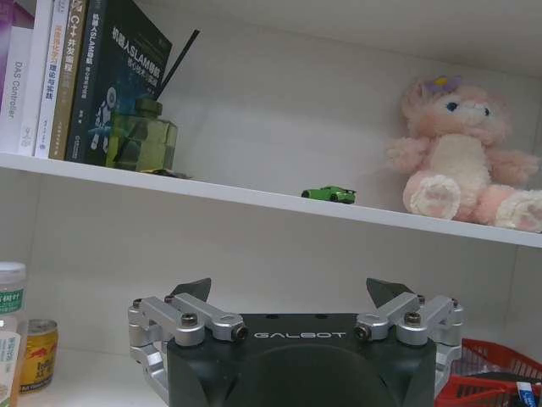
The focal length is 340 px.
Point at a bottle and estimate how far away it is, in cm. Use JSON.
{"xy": [141, 139], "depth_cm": 50.9}
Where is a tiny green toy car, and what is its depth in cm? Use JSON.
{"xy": [335, 194], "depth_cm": 46.4}
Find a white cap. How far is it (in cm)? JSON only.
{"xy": [12, 271], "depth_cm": 41.8}
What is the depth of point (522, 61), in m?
0.63
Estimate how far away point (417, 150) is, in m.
0.56
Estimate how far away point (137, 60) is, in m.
0.54
